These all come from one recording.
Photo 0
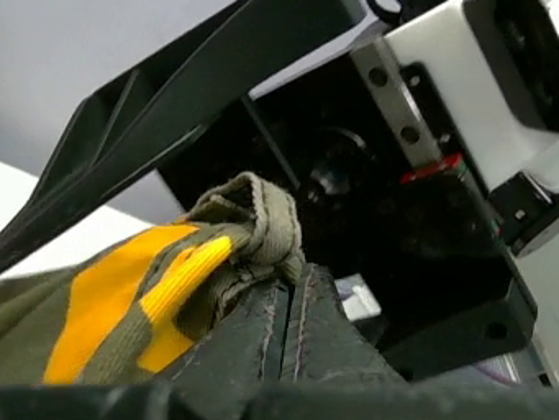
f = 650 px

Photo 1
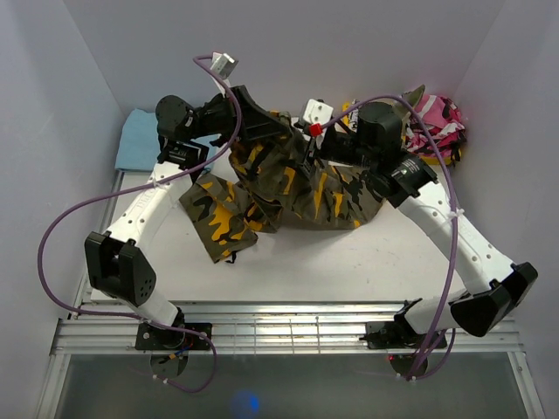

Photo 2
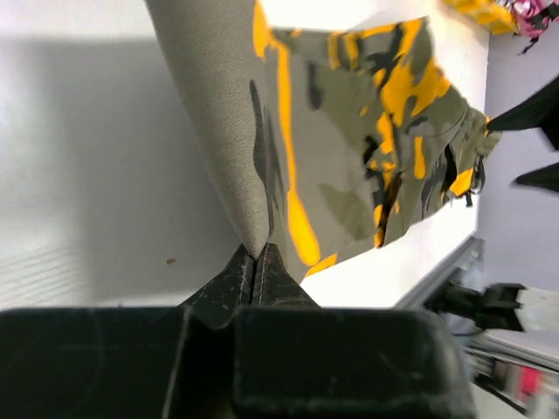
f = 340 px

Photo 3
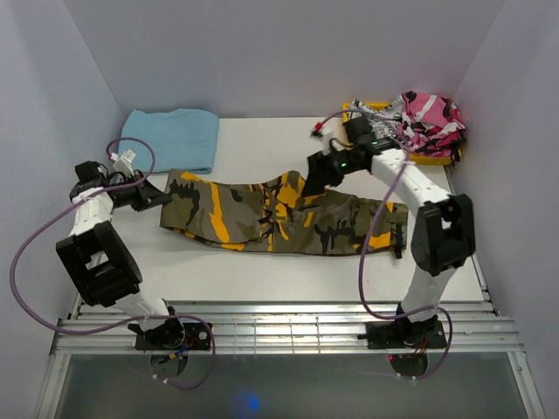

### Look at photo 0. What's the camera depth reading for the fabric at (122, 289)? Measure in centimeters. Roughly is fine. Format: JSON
{"answer_cm": 13}

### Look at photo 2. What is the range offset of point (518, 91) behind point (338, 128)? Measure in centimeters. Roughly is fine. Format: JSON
{"answer_cm": 42}

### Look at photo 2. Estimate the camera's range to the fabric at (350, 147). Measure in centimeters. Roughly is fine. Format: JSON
{"answer_cm": 38}

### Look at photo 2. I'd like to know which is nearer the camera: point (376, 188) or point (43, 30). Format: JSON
{"answer": "point (43, 30)"}

